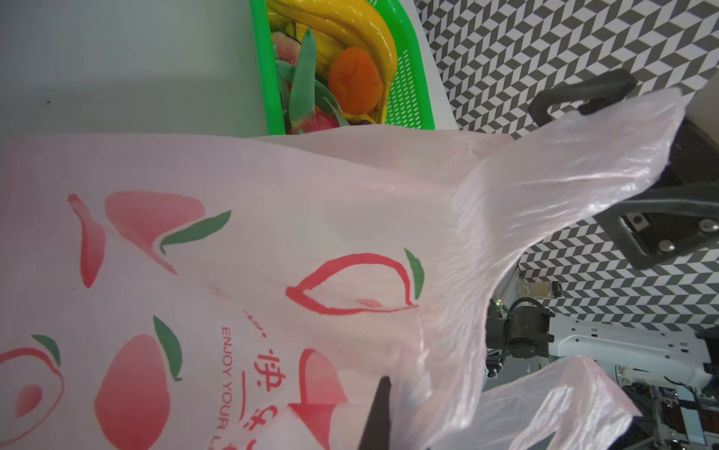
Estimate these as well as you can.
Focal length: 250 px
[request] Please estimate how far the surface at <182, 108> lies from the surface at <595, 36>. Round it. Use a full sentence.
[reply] The distance of the surface at <182, 108> from the surface at <595, 36> is about 71 cm.
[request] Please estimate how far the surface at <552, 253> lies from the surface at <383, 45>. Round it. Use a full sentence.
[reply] The distance of the surface at <552, 253> from the surface at <383, 45> is about 64 cm.
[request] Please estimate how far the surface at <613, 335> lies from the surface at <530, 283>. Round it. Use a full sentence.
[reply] The distance of the surface at <613, 335> from the surface at <530, 283> is about 35 cm.
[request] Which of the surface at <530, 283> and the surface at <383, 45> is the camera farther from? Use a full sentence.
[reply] As for the surface at <530, 283> and the surface at <383, 45>, the farther away is the surface at <530, 283>.
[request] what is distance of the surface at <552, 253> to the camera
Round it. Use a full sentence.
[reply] Along the camera's viewing axis, the surface at <552, 253> is 69 cm out.
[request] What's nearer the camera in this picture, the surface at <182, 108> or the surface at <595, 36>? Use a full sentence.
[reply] Depth-wise, of the surface at <182, 108> and the surface at <595, 36>, the nearer is the surface at <182, 108>.
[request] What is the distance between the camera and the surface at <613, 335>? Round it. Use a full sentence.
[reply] The surface at <613, 335> appears at a camera distance of 39 cm.
